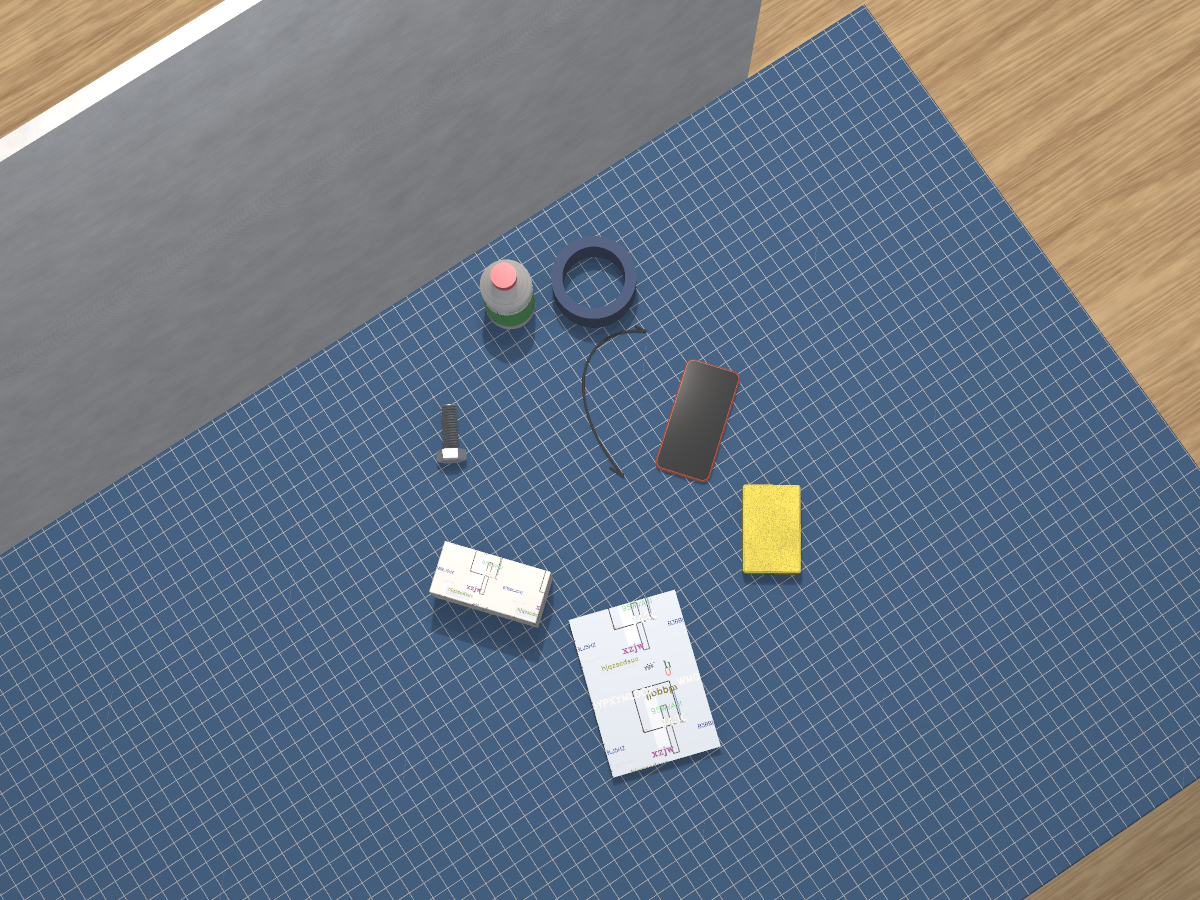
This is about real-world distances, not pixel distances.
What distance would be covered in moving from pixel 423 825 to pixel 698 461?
0.540 meters

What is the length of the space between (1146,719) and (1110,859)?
32.54 inches

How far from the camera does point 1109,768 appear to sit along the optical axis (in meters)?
2.256

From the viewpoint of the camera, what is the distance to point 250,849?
7.386 ft

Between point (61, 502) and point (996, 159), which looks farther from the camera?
point (996, 159)

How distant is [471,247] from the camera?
10.069 feet

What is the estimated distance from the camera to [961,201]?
7.781ft

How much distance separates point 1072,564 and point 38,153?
1264 mm

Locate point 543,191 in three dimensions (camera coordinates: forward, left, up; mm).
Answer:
(3031, 89, 408)

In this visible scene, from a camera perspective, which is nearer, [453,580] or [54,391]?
[453,580]

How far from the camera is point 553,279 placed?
231.2cm

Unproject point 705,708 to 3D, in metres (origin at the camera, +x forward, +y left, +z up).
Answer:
(2.258, -0.124, -0.304)

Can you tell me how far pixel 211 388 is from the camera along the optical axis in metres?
2.915

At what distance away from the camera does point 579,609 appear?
2294 millimetres

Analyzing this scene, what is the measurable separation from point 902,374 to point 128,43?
1596 millimetres

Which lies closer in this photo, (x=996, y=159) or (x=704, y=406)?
(x=704, y=406)

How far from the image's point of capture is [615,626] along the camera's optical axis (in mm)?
2275
